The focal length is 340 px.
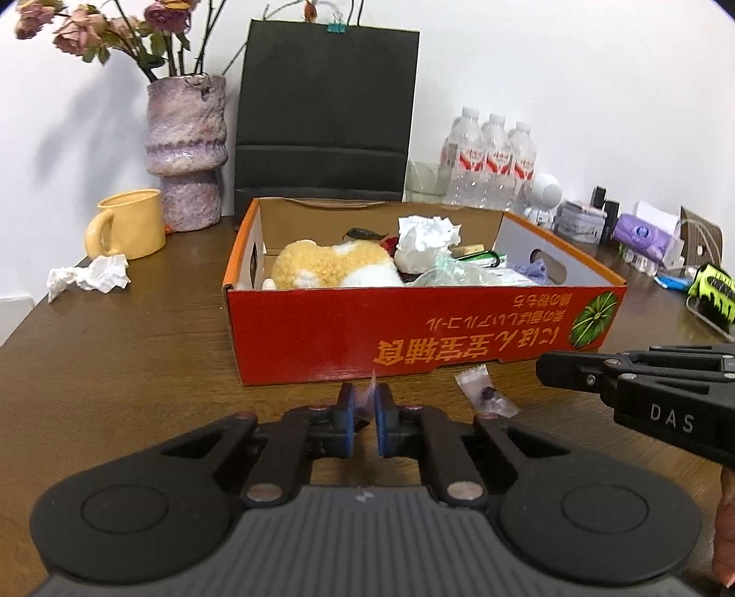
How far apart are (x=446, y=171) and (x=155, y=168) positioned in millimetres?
493

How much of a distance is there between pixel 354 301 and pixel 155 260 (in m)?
0.323

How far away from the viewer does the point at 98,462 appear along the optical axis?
0.135 metres

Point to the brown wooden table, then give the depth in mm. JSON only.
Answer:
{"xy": [115, 358], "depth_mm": 212}

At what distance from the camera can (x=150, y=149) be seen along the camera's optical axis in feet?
1.286

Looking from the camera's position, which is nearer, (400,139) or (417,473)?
(417,473)

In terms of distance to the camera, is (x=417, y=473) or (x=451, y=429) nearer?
(x=451, y=429)

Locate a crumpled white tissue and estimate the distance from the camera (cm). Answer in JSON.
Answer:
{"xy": [424, 241], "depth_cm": 26.8}

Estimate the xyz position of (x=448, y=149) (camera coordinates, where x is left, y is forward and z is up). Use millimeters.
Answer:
(-154, 585, 296)

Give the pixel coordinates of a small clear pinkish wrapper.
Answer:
(370, 391)

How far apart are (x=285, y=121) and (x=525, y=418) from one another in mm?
459

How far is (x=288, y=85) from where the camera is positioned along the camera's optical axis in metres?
0.400

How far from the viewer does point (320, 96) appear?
418 millimetres

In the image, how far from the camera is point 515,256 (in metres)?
0.419

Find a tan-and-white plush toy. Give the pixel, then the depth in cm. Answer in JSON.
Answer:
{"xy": [331, 269], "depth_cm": 26.6}

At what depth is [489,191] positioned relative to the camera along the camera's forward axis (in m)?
0.604

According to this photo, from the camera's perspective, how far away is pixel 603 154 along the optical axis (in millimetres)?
658

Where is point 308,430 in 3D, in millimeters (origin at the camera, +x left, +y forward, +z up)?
(16, 90, -34)

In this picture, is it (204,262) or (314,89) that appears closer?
(204,262)

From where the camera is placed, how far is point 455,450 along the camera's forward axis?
0.244 feet

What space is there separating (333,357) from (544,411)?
0.151 m

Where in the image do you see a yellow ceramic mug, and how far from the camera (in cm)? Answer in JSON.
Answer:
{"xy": [126, 225], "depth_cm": 34.3}
